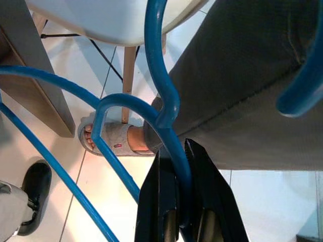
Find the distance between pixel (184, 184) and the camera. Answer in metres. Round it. Approximately 0.08 metres.
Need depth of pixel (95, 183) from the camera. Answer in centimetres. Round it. Approximately 63 centimetres.
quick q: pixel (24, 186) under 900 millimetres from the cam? Yep.
